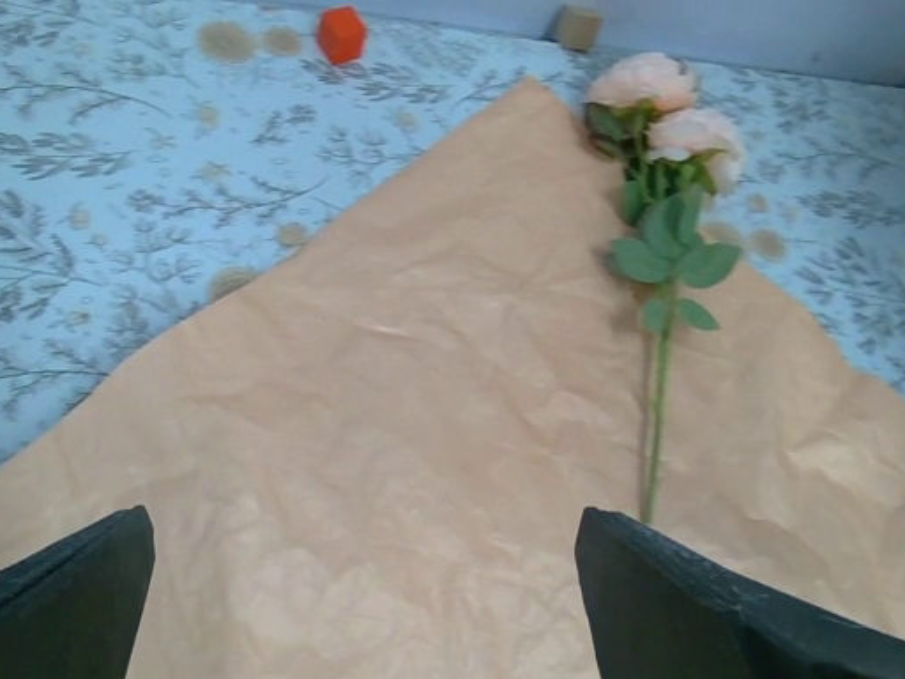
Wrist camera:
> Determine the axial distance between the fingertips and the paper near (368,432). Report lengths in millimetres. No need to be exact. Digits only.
200
